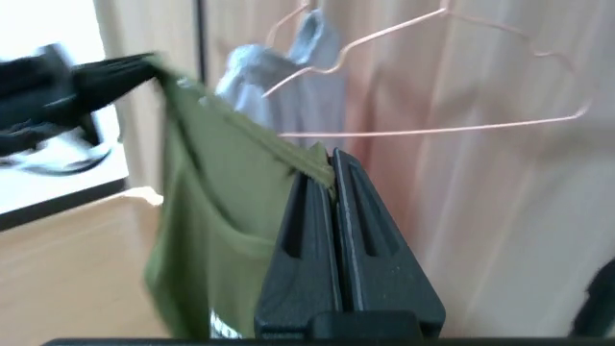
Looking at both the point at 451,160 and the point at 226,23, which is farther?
the point at 226,23

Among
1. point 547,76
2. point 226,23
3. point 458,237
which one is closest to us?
point 547,76

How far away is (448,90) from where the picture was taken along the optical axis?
54.1 centimetres

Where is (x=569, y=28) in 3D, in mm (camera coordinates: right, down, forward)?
(352, -196, 414)

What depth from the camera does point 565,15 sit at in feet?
1.354

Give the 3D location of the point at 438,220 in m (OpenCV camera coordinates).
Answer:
(0.269, 0.095, 0.634)

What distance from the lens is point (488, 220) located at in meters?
0.565

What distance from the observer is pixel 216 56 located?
3.095 ft

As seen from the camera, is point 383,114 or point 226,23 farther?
point 226,23

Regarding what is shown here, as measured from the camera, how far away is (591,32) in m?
0.401

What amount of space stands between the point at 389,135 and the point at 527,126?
0.239m

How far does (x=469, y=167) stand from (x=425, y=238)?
0.190 metres

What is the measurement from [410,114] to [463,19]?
0.585ft

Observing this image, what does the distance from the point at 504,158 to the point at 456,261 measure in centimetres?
24.0

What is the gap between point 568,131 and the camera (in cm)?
44.8

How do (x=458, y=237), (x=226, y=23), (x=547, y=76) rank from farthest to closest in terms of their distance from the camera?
(x=226, y=23), (x=458, y=237), (x=547, y=76)

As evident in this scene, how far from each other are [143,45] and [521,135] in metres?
1.312

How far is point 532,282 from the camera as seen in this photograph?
54.5 cm

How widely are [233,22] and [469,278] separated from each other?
0.856m

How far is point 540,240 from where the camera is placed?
0.516 metres

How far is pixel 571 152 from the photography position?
0.453 m

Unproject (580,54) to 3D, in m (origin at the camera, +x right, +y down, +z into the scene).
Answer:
(0.368, -0.161, 0.415)
